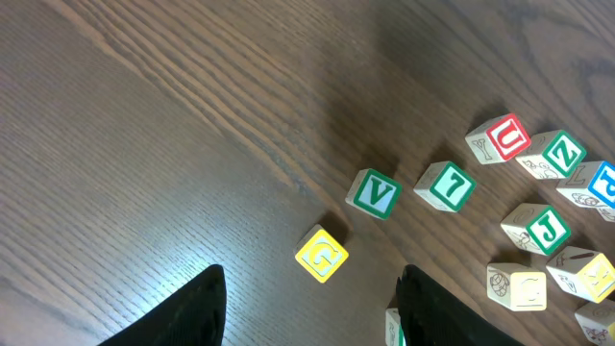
To grasp the green-edged cube @ (372, 196), the jaws have to slide right.
Along where the gripper points, the separation between its tips and the green-edged cube @ (372, 196) is thirteen centimetres.
The gripper's remaining advance to be level with the yellow cube @ (321, 255) is eleven centimetres.
In the left-right direction, the yellow cube @ (321, 255) is displaced from the claw by one centimetre right.
